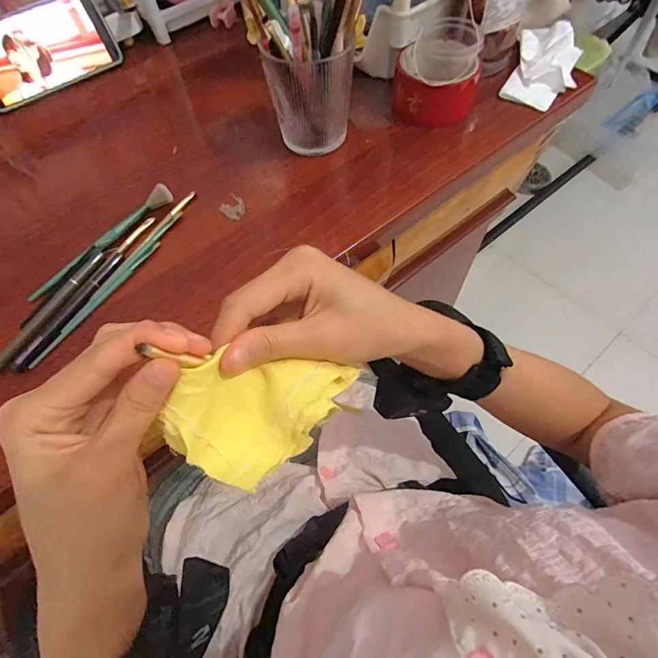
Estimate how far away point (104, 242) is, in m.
0.367
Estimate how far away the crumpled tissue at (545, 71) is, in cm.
47.2
